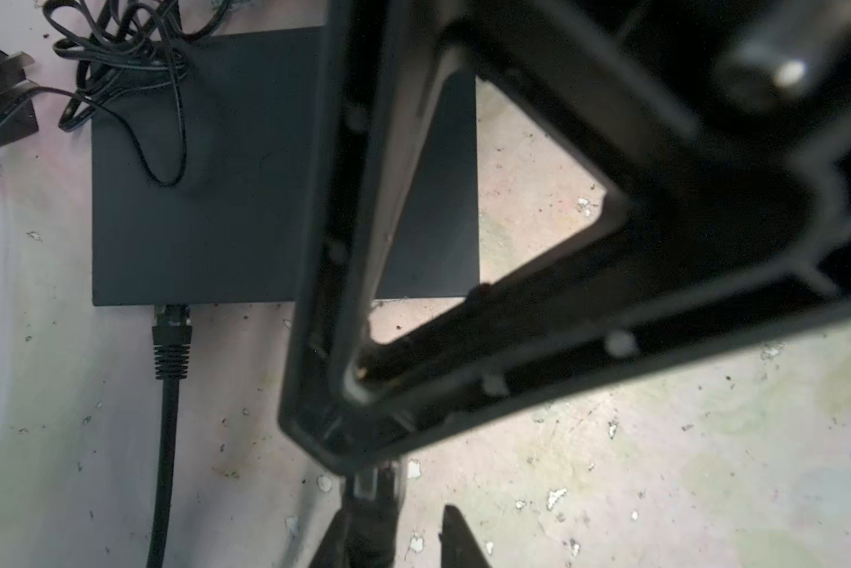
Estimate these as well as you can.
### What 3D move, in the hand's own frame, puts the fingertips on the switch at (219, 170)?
left by 2.7 in; up by 2.5 in; forward by 4.0 in

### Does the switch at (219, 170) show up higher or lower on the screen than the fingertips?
higher

